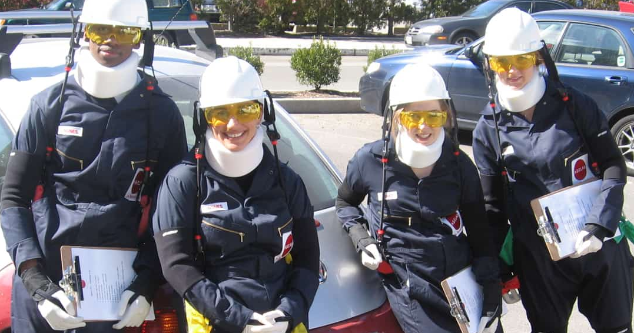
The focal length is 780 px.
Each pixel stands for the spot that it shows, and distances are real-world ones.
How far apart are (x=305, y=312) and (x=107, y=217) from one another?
776 millimetres

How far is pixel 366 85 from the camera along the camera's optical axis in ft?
35.6

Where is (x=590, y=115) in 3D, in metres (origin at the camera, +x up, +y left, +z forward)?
(0.22, -1.19, 3.38)

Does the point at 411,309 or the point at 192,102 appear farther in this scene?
the point at 192,102

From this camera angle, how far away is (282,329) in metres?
2.62

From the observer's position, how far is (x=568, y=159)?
3362mm

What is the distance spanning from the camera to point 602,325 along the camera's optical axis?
134 inches

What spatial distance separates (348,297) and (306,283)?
363mm

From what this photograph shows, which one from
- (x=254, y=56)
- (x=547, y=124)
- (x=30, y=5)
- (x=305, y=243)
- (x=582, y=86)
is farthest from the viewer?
(x=30, y=5)

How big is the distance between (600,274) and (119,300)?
6.64 ft

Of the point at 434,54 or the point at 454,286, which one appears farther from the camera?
the point at 434,54

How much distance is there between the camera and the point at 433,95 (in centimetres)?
311

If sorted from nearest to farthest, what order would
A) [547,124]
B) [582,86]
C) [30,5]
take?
[547,124] → [582,86] → [30,5]

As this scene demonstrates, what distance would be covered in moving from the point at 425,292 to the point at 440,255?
0.54ft

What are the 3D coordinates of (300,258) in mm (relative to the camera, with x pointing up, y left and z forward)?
(-339, 61, 2863)

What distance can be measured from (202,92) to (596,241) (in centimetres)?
176

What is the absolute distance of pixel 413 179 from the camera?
319 cm

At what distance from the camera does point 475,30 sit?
61.6 ft

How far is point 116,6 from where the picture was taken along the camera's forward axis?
2838 millimetres

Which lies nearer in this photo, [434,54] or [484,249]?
[484,249]

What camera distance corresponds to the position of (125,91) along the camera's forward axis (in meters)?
2.86

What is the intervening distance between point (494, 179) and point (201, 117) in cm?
141

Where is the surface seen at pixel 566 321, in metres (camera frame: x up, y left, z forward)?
(-0.70, -1.12, 3.49)
